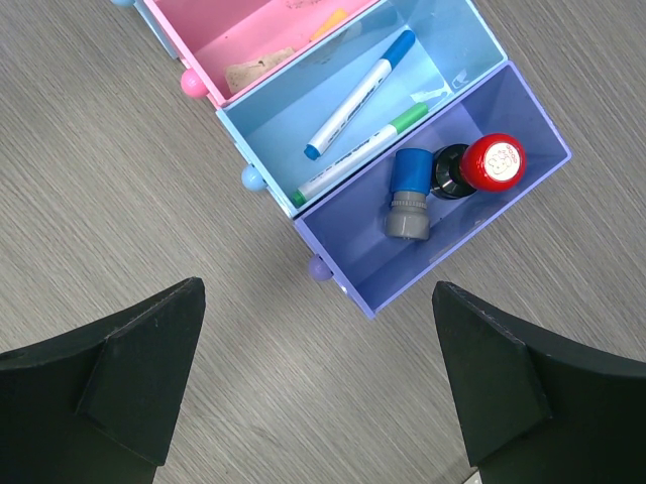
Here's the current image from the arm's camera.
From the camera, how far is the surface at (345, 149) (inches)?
11.8 in
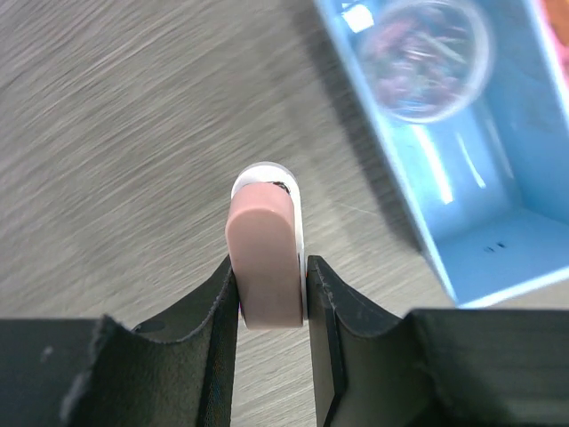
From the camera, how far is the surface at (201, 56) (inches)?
8.6 in
